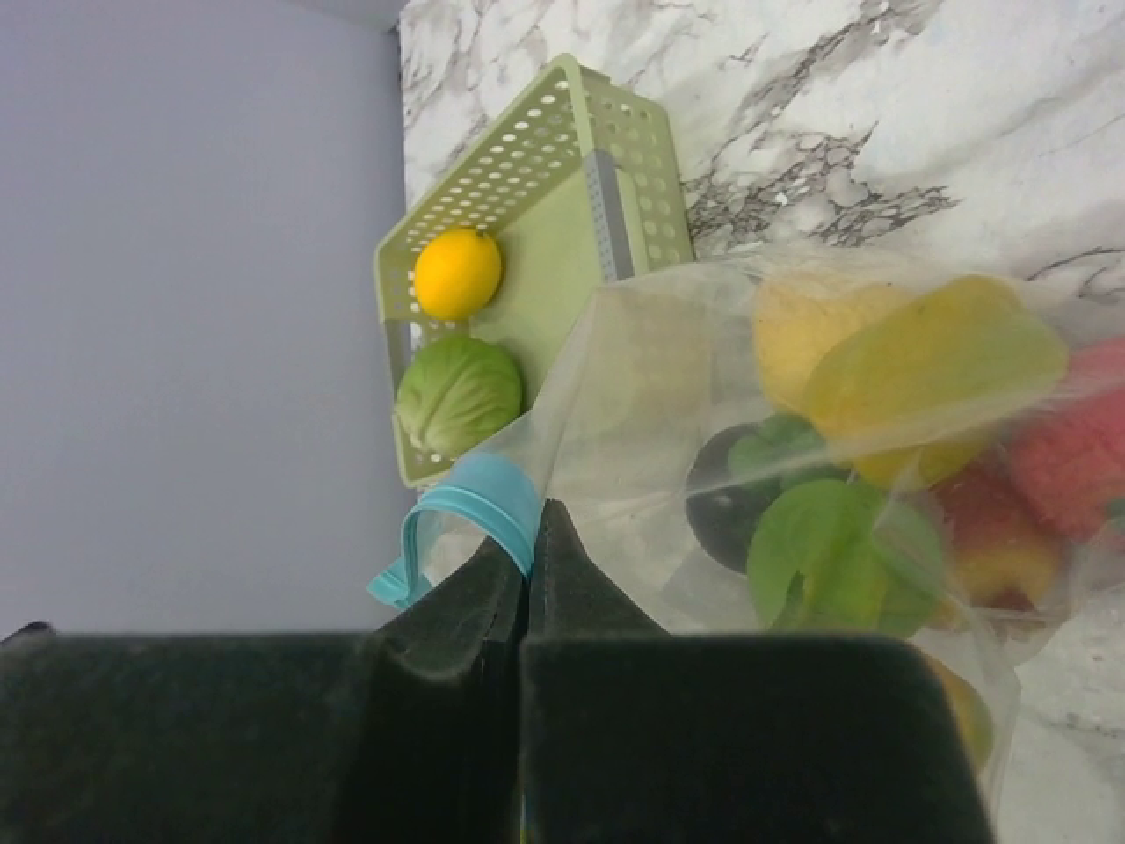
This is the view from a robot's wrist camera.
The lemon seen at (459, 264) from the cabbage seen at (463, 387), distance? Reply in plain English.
My estimate is 0.099 m.
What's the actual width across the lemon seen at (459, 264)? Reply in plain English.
About 0.067 m across.
